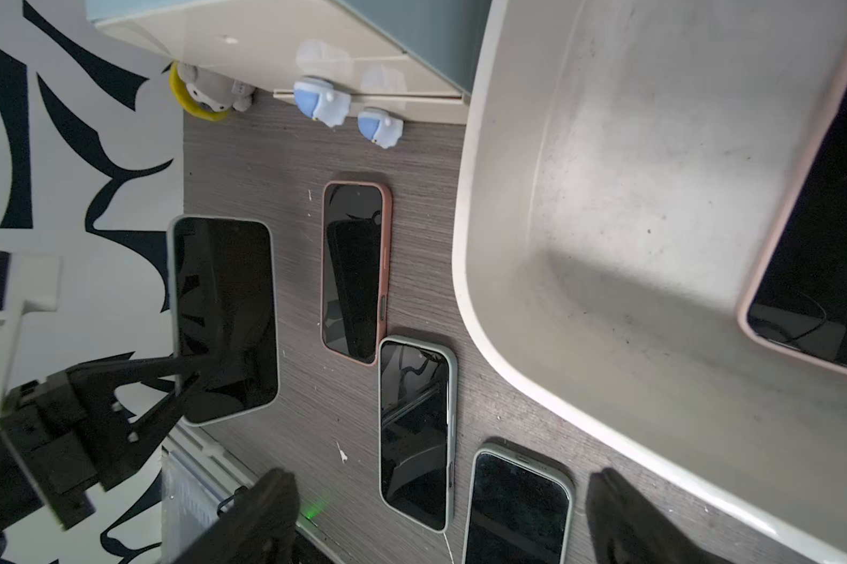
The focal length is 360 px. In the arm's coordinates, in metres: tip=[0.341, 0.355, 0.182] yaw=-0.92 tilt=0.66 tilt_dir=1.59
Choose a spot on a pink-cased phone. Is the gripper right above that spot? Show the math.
Pink-cased phone: pixel (383, 189)
Where the gripper would land: (560, 375)
Error right in the image ≈ -0.169 m
Error up in the image ≈ 0.101 m
Image right, in the arm's axes = (cos(yaw), sin(yaw)) = (cos(-0.92), sin(-0.92)) = (0.606, -0.796)
Image up, in the arm's axes = (-sin(yaw), cos(yaw)) = (0.796, 0.606)
Move = error right × image right + error up × image up = -0.169 × (0.606, -0.796) + 0.101 × (0.796, 0.606) = (-0.022, 0.196) m
Target = tip + move = (0.341, 0.355) + (-0.022, 0.196) = (0.319, 0.551) m
Length of the move = √((-0.022)² + 0.196²) = 0.197 m
Lined up (within 0.02 m)? 0.197 ≥ 0.02, so no
